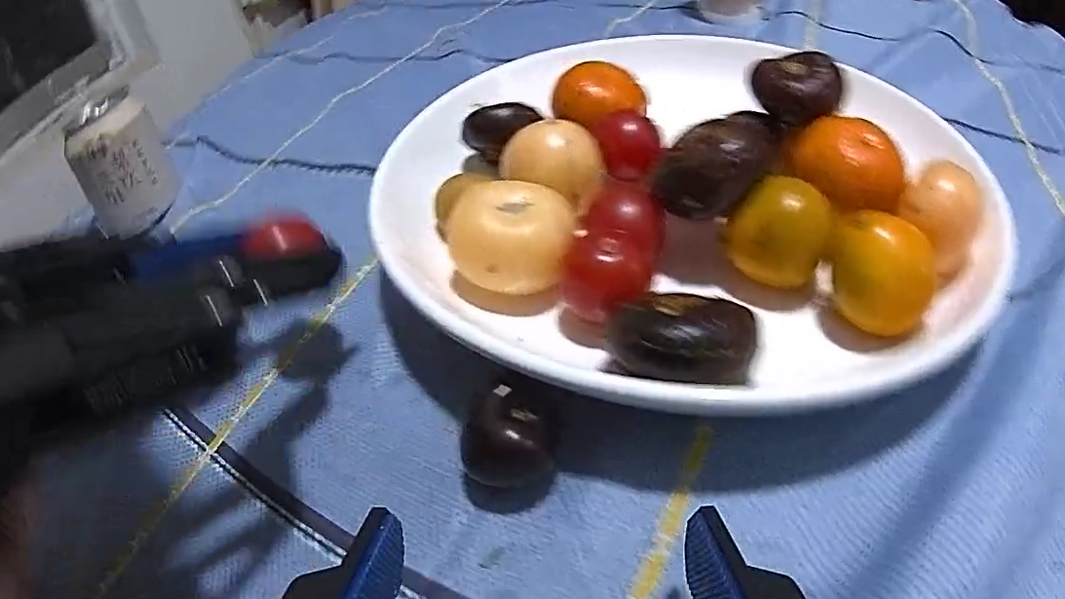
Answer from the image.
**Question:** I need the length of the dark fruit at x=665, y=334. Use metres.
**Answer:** 0.039

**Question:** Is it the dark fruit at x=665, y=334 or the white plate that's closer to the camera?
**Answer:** dark fruit

